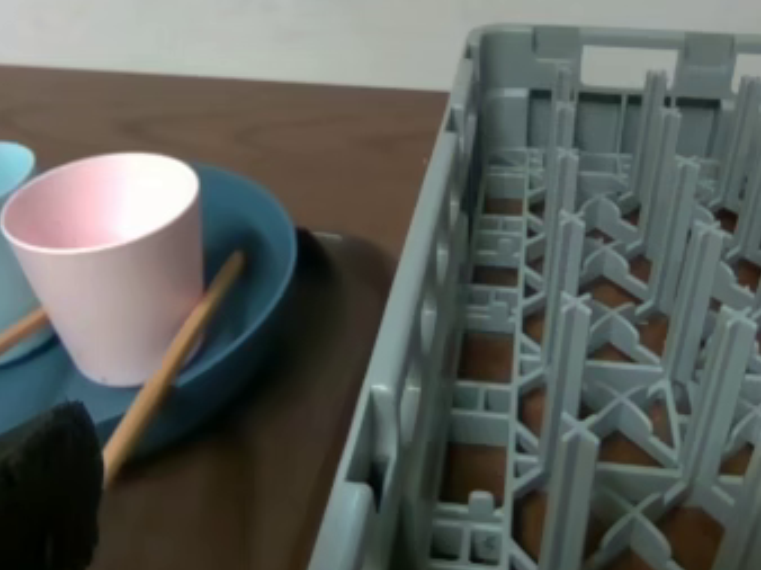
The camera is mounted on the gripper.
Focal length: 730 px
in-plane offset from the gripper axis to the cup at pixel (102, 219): Left: 15.3 centimeters / down: 7.3 centimeters
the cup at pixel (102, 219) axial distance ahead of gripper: 21.6 centimeters
